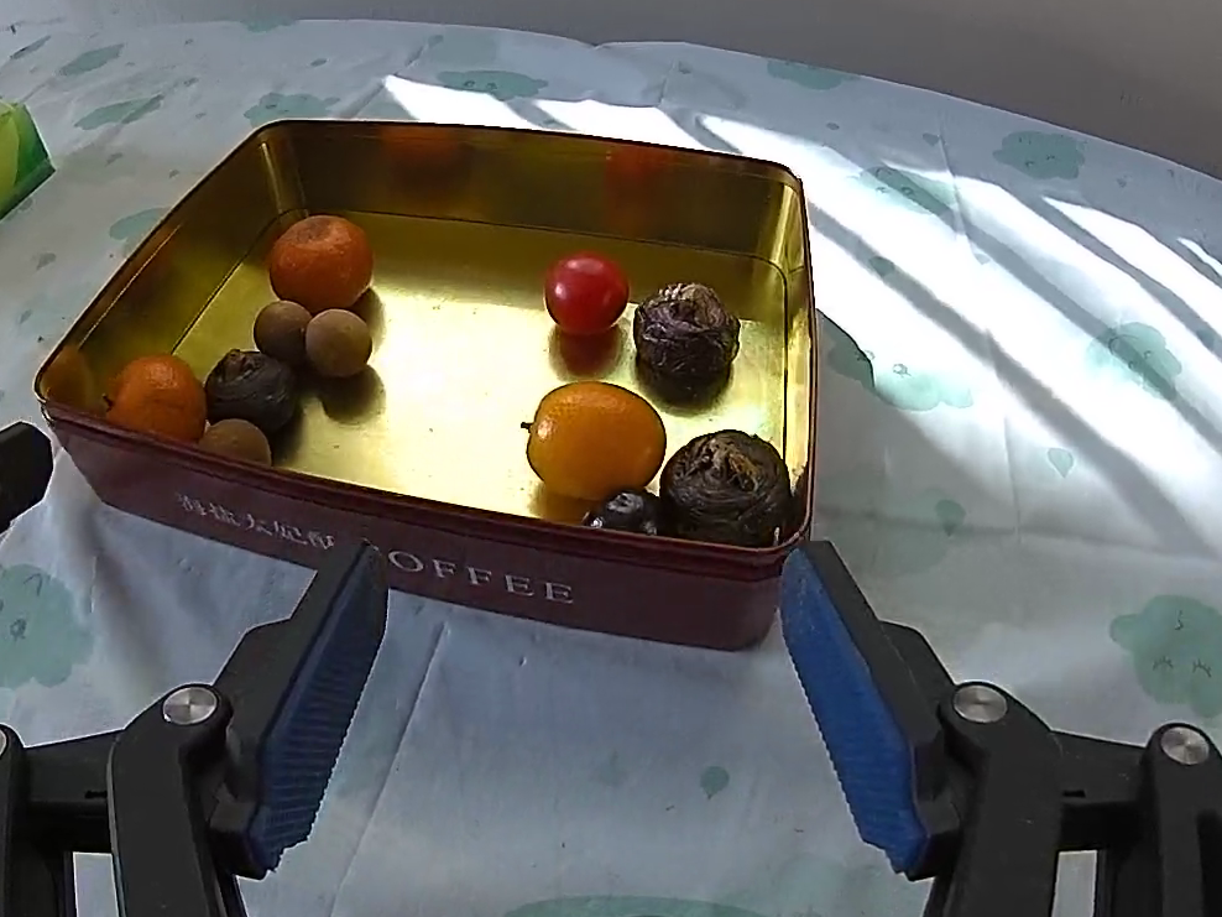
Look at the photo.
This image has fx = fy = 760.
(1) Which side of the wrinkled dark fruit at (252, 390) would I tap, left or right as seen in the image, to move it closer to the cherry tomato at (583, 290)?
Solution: left
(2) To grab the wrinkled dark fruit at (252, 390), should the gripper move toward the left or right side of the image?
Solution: left
